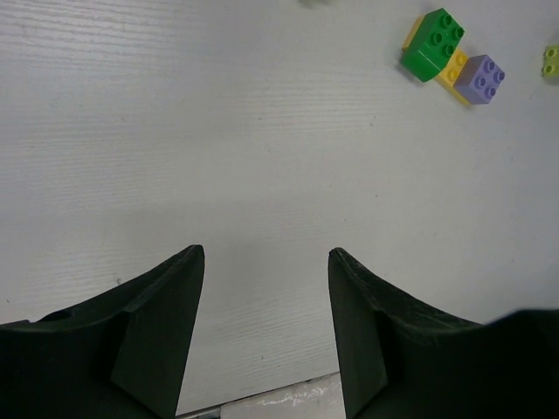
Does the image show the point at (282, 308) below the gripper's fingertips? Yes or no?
Yes.
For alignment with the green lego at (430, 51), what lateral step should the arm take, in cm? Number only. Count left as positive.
-13.3
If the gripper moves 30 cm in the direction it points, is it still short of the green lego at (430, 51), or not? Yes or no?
No.
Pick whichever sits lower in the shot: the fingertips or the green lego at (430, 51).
The fingertips.
